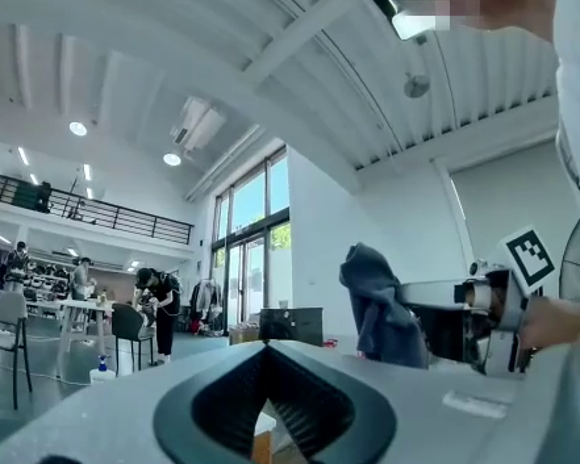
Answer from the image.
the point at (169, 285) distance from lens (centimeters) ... 215
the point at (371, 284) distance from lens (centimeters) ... 21
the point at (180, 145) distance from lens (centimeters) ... 517
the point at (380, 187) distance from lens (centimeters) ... 256
